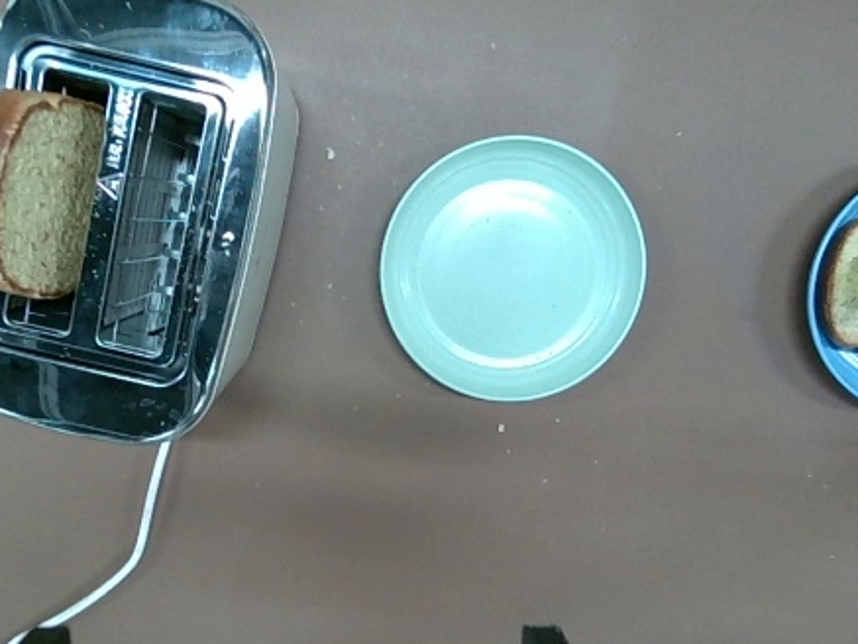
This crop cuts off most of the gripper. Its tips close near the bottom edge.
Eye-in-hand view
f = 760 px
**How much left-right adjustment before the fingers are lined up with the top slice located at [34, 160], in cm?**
14.4 centimetres left.

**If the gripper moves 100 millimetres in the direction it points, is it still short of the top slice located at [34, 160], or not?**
Yes.

